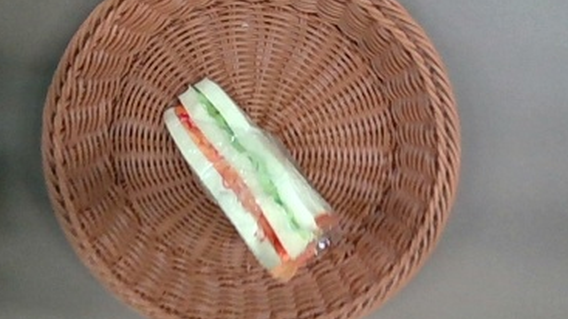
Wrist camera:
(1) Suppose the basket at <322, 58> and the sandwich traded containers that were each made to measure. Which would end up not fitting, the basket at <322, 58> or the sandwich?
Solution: the basket
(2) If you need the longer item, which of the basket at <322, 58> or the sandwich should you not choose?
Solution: the sandwich
